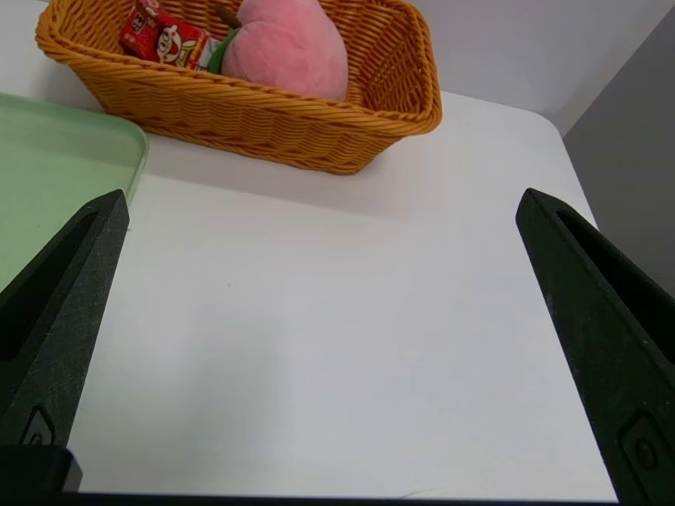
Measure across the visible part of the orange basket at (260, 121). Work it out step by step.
True span ~ 29.0 cm
Edges: (46, 9), (440, 105)
Span in pixels = sqrt((440 - 46)**2 + (105 - 9)**2) = 406 px
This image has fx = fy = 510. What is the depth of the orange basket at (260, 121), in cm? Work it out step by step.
Distance from the camera = focal length * true span / span in pixels = 510 * 29.0 / 406 = 36.4 cm
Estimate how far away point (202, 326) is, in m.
0.322
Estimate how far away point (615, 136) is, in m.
0.605
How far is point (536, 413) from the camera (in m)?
0.328
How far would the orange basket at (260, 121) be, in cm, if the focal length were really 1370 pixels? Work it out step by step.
Distance from the camera = focal length * true span / span in pixels = 1370 * 29.0 / 406 = 97.9 cm
